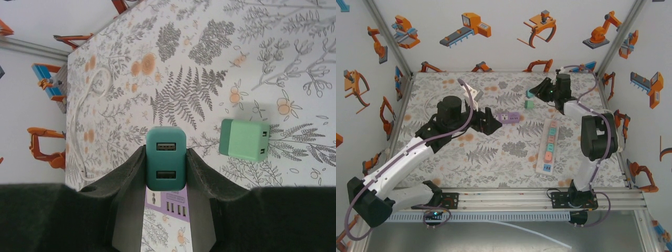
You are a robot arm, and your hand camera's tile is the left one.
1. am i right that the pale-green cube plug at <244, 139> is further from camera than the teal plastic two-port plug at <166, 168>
yes
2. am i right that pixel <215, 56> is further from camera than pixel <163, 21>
no
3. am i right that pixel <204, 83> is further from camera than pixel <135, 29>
no
